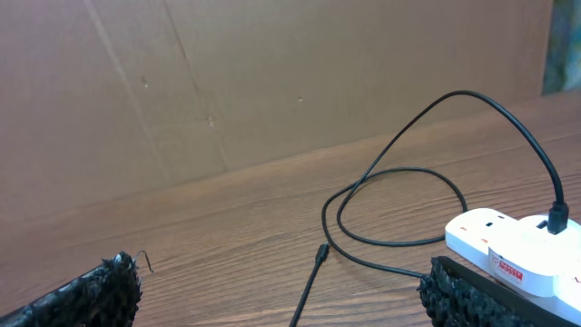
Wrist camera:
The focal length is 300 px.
lateral correction for the white adapter at pixel (527, 257) (inches; positive means right) ... +7.2
camera depth of the white adapter at pixel (527, 257) (inches) ... 8.8
